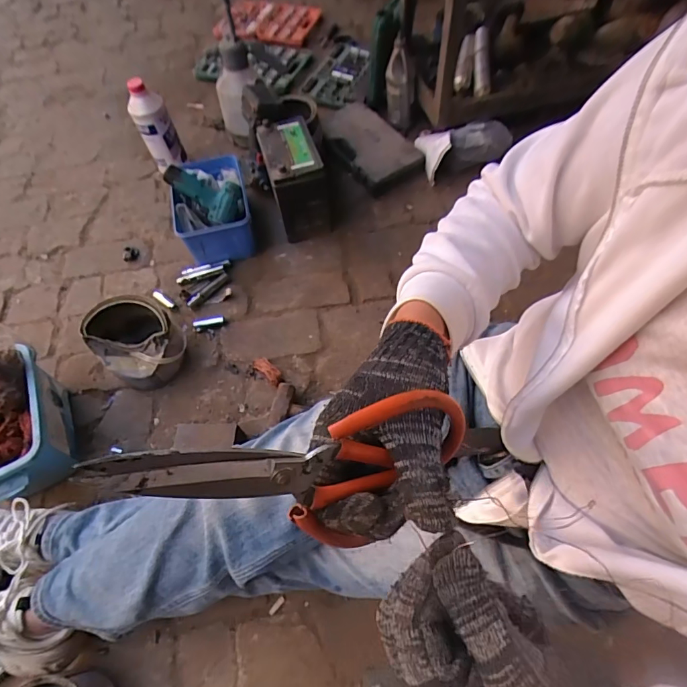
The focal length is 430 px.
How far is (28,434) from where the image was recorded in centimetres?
73.9

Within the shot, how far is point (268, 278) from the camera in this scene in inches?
39.59

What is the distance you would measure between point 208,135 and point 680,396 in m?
1.204

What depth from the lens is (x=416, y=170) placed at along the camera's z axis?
124.4 centimetres

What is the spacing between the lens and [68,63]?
4.073 feet

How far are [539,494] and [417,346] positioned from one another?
218mm

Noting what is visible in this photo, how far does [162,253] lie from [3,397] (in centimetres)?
45.7

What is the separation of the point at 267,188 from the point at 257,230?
0.123m

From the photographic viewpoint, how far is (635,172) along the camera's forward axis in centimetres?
23.4

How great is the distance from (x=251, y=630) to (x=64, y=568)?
0.305 m

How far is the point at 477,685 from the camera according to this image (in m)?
0.193

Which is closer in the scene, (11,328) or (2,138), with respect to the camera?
(11,328)

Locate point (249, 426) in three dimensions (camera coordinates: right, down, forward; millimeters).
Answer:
(-191, 168, 872)

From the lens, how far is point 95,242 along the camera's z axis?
42.12 inches

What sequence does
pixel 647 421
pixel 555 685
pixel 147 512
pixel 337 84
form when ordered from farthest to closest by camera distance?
pixel 337 84 → pixel 147 512 → pixel 647 421 → pixel 555 685

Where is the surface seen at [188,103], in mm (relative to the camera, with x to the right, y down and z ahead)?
(-421, -653, 1170)

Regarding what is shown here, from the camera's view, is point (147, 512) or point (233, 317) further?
point (233, 317)

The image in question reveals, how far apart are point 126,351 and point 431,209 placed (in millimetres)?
831

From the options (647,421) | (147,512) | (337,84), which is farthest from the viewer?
(337,84)

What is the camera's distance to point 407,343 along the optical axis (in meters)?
0.264

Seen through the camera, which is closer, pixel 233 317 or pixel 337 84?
pixel 233 317

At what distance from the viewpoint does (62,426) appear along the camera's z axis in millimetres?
814

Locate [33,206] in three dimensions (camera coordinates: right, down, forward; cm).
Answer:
(-78.5, -34.8, 109.0)
